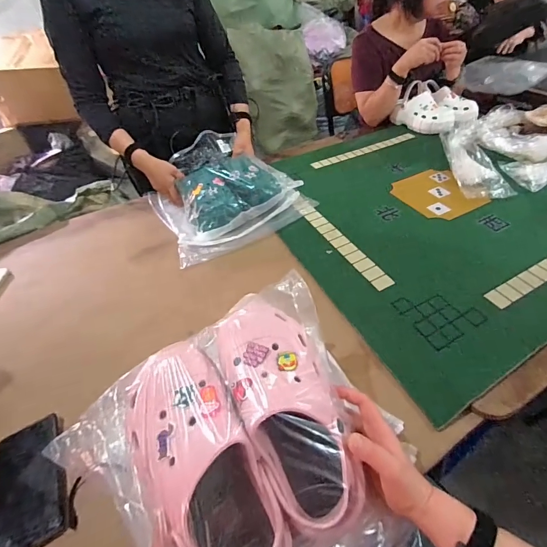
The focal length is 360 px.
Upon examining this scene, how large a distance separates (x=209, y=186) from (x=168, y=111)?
277 millimetres

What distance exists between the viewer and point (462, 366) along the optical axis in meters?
0.55

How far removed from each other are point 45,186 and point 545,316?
263.3cm

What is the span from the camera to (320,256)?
2.613 ft

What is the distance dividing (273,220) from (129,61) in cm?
55.4

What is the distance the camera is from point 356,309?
2.216 feet

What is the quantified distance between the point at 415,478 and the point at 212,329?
0.29 metres

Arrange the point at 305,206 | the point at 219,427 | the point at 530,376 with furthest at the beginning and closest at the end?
1. the point at 305,206
2. the point at 530,376
3. the point at 219,427

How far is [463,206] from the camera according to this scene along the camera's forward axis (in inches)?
33.00

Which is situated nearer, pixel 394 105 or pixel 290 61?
pixel 394 105

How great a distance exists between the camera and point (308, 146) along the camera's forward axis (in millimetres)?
1192

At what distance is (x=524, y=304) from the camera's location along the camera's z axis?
2.001ft

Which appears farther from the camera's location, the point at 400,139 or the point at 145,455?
the point at 400,139

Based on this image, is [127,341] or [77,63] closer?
[127,341]

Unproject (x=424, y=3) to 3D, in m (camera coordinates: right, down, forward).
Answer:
(0.535, -0.965, 1.105)

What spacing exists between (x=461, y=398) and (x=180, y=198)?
777mm

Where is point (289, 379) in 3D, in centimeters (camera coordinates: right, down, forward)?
(2.2, 11.4, 43.0)

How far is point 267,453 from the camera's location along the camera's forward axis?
16.89 inches

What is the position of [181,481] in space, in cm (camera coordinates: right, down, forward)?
(-8.1, 19.3, 40.2)

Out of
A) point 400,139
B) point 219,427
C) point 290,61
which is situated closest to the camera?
point 219,427

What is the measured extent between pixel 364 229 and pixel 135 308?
509mm

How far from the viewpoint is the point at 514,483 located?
1.03 metres

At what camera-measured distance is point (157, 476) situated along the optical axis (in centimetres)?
41.4
